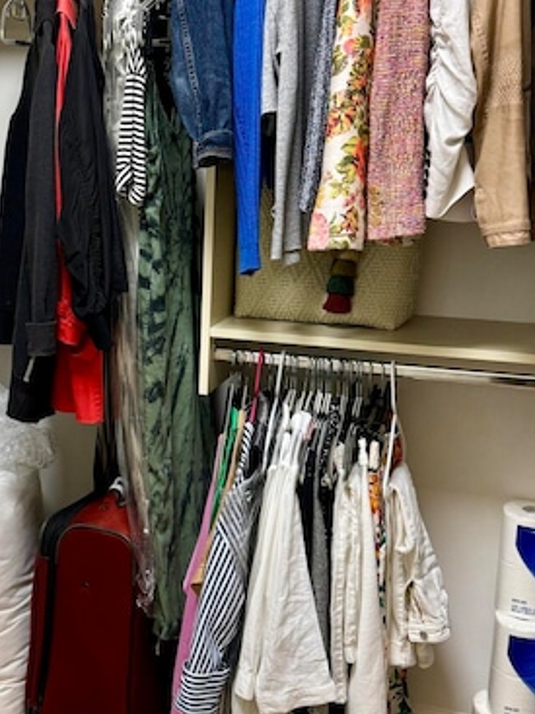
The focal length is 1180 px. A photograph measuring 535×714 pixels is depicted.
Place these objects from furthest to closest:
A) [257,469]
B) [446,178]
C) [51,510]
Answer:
[51,510] > [257,469] > [446,178]

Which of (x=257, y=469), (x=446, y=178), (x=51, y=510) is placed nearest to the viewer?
(x=446, y=178)

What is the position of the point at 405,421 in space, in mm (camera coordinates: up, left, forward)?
(-152, -320, 2811)

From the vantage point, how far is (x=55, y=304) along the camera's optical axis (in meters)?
2.35

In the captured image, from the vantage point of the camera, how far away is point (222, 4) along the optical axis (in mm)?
2284

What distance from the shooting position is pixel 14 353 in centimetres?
240

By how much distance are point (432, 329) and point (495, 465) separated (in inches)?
16.7

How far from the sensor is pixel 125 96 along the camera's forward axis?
2.41 metres

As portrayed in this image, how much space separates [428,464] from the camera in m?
2.84

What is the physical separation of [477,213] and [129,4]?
2.79ft

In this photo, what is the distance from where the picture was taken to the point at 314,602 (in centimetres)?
246

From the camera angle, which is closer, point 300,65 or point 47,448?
point 300,65

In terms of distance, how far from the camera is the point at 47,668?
2.70 metres

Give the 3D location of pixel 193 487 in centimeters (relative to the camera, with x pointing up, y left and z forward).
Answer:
(-30, 17, 269)

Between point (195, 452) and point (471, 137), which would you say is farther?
point (195, 452)

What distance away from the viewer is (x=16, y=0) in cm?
267

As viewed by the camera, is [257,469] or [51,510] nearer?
[257,469]

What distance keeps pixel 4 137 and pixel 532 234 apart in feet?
4.50

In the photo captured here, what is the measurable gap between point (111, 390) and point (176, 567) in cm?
43

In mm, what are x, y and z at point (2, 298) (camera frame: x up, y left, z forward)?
(130, 590, 2595)

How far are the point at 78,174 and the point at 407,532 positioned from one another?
1.00 meters

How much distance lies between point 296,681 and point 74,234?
1032 mm

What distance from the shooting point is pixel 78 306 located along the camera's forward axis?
2386mm
